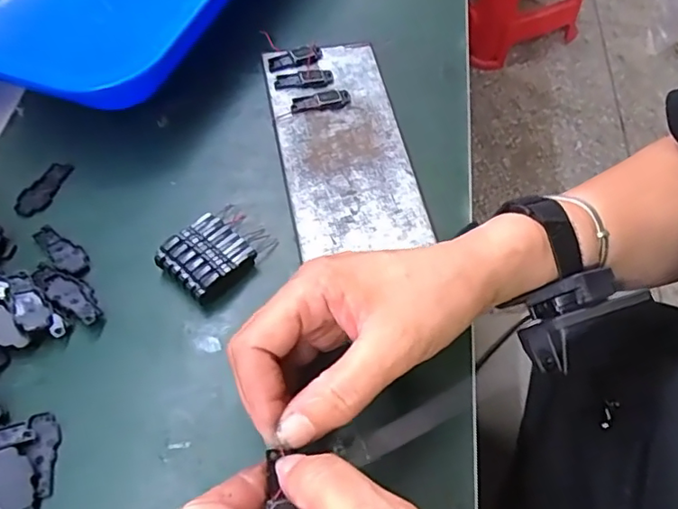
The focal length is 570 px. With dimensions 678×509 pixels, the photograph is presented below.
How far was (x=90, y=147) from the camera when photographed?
36.9 centimetres

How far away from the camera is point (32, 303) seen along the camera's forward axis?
0.305 m

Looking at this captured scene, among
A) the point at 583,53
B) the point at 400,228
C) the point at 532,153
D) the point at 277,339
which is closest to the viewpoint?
the point at 277,339

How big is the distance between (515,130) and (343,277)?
1199mm

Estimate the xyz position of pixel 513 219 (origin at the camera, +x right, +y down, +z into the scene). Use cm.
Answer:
(9.0, -1.8, 28.5)

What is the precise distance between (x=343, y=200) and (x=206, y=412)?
0.143 m

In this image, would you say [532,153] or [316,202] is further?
[532,153]

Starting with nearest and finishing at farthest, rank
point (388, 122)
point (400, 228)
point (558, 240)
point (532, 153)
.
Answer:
1. point (558, 240)
2. point (400, 228)
3. point (388, 122)
4. point (532, 153)

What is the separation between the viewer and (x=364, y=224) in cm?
33.7

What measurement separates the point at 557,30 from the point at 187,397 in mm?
1497

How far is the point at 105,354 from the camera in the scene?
303mm

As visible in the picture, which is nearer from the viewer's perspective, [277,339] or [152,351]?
[277,339]

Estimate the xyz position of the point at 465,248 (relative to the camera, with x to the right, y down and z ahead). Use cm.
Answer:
(6.1, -0.3, 26.7)

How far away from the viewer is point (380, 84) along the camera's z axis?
1.295 ft

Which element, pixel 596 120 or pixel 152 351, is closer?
pixel 152 351

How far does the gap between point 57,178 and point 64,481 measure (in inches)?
6.99

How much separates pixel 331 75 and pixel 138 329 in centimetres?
21.1

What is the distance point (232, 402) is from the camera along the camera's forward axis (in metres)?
0.286

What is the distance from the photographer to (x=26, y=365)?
0.980 ft

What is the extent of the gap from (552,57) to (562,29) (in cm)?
9.1

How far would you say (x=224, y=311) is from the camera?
0.316m

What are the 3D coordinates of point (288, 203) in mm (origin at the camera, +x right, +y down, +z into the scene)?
(-30, -31, 346)

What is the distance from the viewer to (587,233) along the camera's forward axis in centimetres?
29.4
